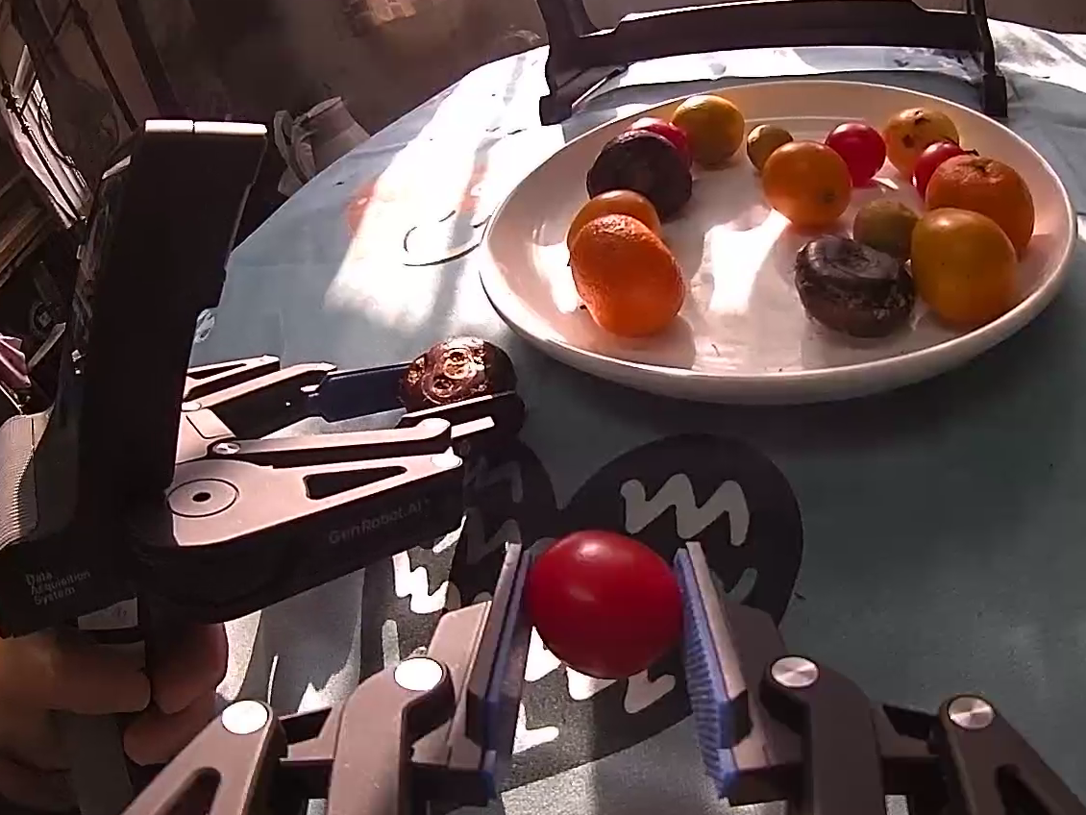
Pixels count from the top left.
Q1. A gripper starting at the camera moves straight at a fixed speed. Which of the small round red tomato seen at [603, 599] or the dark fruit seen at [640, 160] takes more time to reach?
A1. The dark fruit.

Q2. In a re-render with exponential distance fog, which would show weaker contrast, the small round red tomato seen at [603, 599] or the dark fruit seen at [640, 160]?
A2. The dark fruit.

